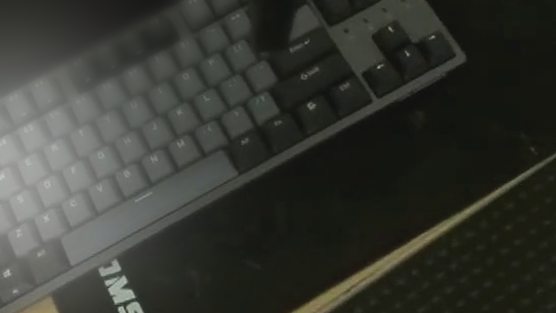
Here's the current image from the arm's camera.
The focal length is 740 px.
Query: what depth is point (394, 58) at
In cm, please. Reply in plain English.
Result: It's 48.3 cm away.
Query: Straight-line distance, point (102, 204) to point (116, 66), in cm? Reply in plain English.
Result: I'd say 9.2 cm.
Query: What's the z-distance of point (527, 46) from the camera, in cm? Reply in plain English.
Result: It's 50.9 cm away.
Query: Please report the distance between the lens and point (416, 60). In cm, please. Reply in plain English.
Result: Around 48.1 cm.
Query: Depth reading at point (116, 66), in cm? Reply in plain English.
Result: 48.1 cm.
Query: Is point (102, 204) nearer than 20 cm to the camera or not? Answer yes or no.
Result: No.
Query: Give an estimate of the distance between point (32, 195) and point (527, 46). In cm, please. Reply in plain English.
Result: roughly 33.5 cm
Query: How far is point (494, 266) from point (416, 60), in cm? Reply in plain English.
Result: About 13.3 cm.
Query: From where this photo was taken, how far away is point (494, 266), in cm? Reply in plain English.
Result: Roughly 47.5 cm.
